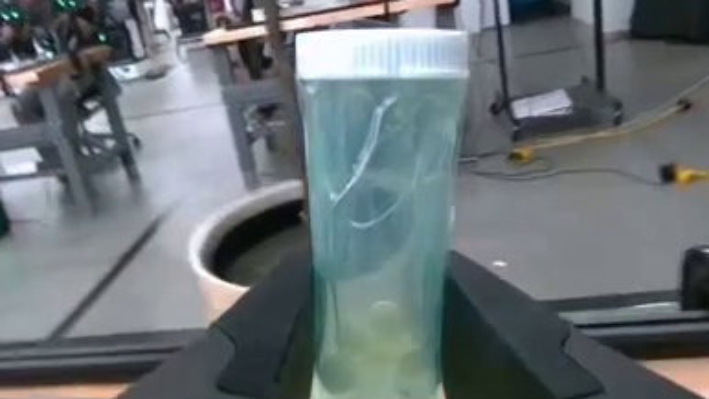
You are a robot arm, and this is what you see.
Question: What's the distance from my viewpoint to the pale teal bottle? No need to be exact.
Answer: 0.08 m

